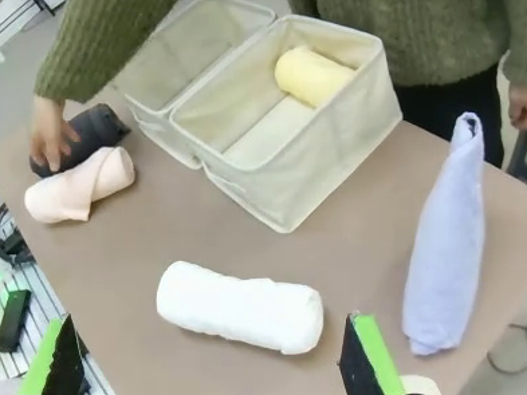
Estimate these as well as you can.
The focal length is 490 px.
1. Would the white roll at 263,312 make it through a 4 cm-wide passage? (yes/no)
No.
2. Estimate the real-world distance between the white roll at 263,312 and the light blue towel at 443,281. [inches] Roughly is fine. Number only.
8
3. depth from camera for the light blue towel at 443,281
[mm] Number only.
479
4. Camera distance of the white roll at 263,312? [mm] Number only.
556
